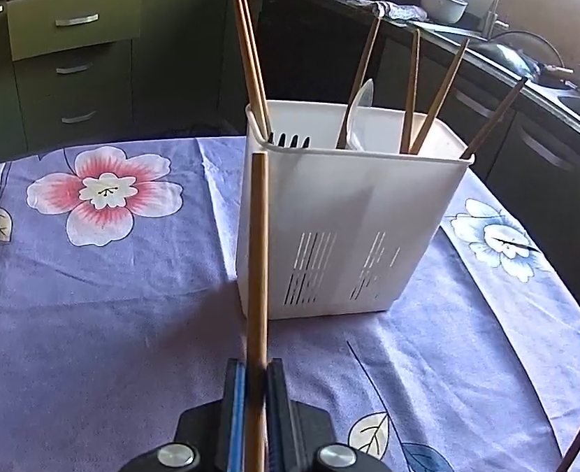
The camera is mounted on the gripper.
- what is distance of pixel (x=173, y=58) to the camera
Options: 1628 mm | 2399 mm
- 1628 mm
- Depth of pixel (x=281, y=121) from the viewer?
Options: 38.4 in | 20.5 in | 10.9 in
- 10.9 in
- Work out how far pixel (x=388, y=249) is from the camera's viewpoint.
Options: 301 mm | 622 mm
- 301 mm
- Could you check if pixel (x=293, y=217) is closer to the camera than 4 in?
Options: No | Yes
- No
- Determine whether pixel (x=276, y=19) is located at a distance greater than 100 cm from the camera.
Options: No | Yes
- Yes
